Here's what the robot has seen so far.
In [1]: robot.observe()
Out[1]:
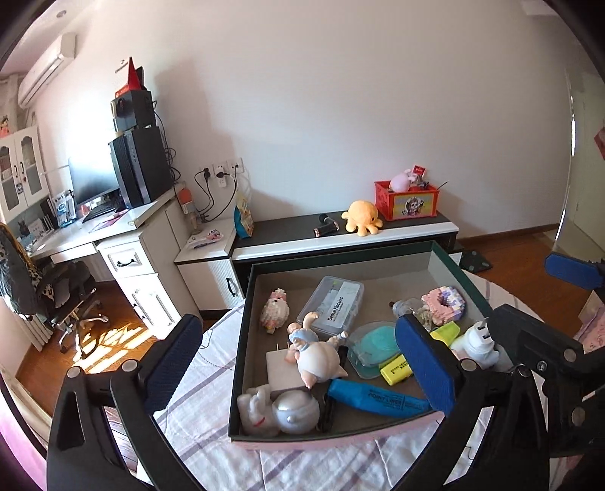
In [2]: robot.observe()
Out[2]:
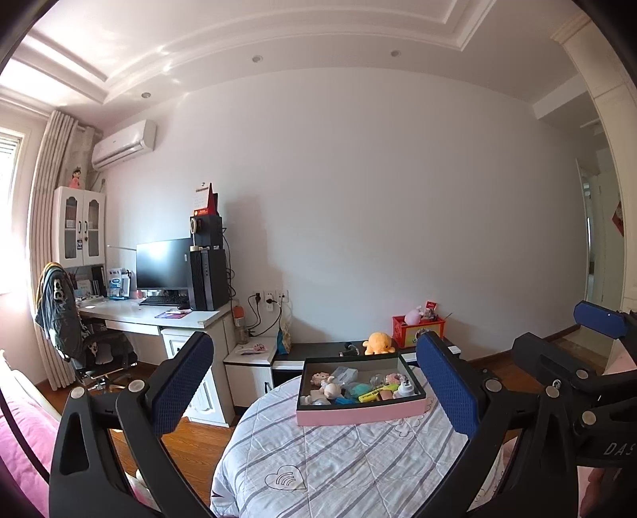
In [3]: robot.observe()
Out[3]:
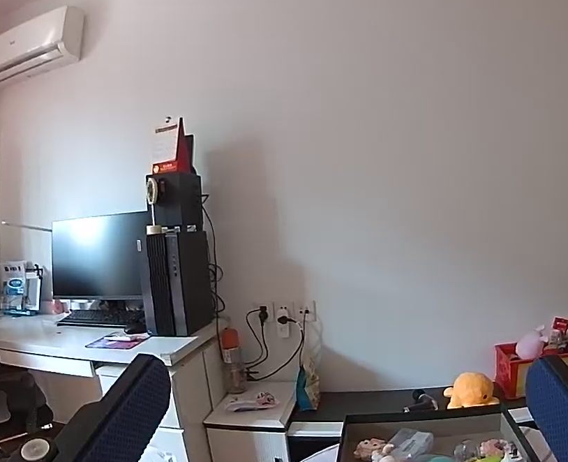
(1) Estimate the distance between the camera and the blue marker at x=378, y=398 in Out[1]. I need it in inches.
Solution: around 6.6 inches
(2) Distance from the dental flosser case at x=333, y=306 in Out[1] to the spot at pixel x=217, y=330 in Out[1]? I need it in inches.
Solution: around 6.4 inches
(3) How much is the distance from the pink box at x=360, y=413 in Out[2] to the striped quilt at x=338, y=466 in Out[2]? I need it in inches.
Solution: around 5.4 inches
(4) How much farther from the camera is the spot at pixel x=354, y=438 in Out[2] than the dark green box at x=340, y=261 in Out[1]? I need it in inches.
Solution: 2.4 inches
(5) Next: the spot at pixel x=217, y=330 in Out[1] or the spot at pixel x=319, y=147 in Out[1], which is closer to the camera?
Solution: the spot at pixel x=217, y=330 in Out[1]
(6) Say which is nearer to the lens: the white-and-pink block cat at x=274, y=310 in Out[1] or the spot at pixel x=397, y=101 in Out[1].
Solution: the white-and-pink block cat at x=274, y=310 in Out[1]
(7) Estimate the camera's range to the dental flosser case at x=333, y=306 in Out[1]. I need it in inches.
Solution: around 10.4 inches
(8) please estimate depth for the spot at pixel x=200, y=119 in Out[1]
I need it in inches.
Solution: around 40.8 inches
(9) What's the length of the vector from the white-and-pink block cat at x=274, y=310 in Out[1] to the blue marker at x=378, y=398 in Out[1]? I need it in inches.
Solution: around 6.3 inches
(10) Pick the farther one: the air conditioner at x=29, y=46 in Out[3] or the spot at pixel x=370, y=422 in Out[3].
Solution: the air conditioner at x=29, y=46 in Out[3]
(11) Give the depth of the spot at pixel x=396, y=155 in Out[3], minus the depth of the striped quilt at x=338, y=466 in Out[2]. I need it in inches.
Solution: 52.3 inches
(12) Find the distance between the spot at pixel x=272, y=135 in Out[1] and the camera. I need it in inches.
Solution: around 43.9 inches
